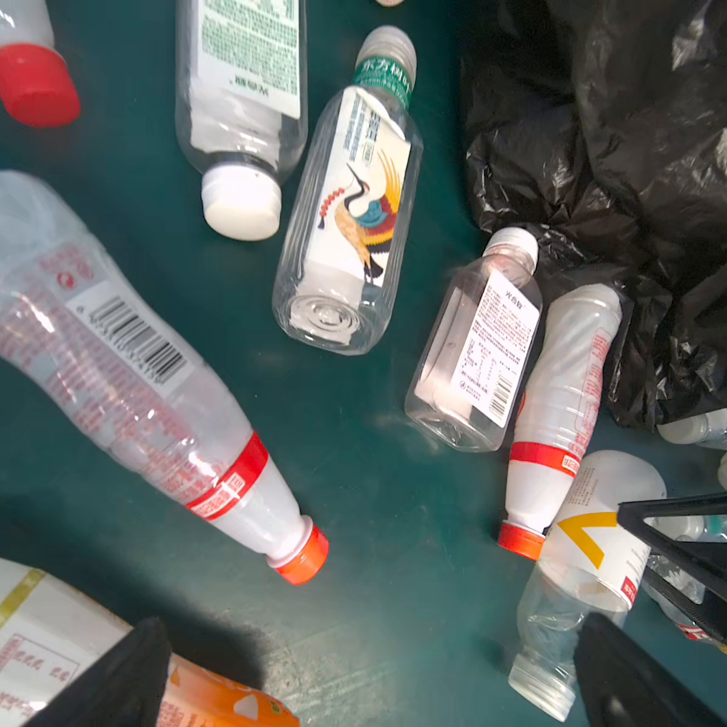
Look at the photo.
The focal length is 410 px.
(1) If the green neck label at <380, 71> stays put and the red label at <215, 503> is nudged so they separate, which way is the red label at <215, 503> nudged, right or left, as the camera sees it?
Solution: Left.
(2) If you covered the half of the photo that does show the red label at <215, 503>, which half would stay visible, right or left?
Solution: Right.
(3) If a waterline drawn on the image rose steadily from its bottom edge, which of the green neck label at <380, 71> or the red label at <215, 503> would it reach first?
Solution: The red label.
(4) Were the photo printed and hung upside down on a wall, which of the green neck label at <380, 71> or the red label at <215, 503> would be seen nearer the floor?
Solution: The green neck label.
